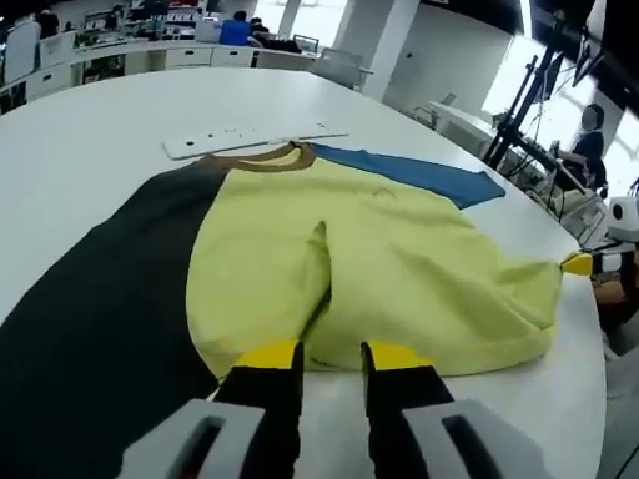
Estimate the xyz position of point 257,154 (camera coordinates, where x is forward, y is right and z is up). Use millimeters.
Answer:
(289, -72, 99)

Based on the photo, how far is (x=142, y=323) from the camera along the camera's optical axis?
0.114 meters

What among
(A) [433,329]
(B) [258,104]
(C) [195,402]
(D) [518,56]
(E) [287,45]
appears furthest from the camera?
(D) [518,56]

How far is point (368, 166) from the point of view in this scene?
0.334 m

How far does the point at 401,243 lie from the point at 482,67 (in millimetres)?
5015

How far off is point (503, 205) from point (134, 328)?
21.99 inches

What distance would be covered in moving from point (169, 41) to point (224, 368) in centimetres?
296.6

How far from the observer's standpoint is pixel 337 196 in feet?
0.842

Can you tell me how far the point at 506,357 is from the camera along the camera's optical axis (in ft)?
0.494

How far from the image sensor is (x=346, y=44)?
11.495ft

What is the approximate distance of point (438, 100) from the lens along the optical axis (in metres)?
3.958

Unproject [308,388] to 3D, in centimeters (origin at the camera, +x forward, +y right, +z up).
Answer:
(12.1, -0.6, -7.7)

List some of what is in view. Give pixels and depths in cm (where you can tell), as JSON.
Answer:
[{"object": "white strip", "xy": [248, 137], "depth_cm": 31.4}, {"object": "collar", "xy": [268, 161], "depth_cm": 27.5}, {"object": "white table", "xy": [69, 152]}, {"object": "garment", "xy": [355, 270]}]

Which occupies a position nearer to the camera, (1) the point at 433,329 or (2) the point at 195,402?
(2) the point at 195,402

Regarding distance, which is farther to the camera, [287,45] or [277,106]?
[287,45]

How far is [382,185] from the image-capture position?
29.6 cm

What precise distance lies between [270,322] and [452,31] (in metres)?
5.411

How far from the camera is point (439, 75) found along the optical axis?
12.209ft
